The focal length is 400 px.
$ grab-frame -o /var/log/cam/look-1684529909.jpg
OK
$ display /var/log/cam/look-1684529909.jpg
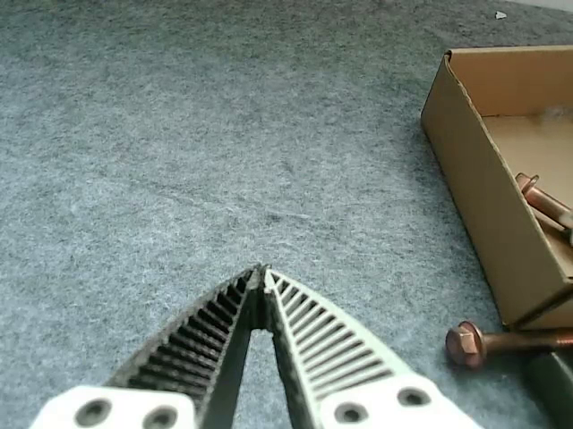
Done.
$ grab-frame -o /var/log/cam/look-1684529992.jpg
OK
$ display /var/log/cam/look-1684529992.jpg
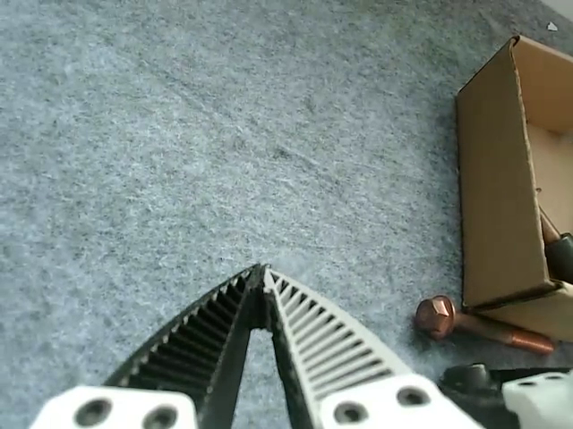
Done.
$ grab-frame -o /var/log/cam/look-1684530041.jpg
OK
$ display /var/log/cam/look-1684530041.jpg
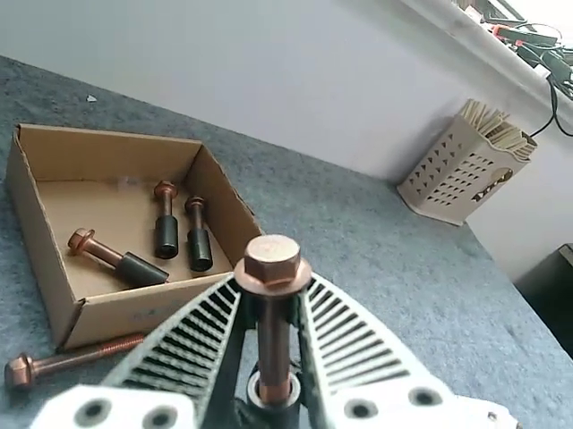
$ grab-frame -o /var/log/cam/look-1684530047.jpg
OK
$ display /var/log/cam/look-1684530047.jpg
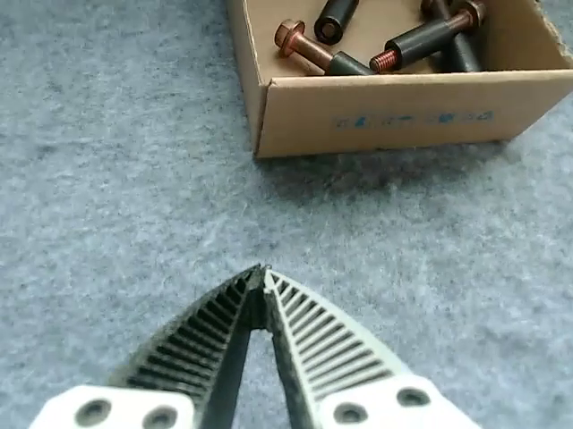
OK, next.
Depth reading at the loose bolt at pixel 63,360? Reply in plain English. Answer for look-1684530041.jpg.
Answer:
Estimated at 22.5 centimeters.
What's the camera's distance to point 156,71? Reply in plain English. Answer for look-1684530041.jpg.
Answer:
45.9 centimeters.
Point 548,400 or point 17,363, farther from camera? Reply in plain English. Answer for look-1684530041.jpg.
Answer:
Point 548,400 is more distant.
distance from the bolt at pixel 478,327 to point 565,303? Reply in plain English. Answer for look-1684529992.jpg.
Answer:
Around 4.1 centimeters.
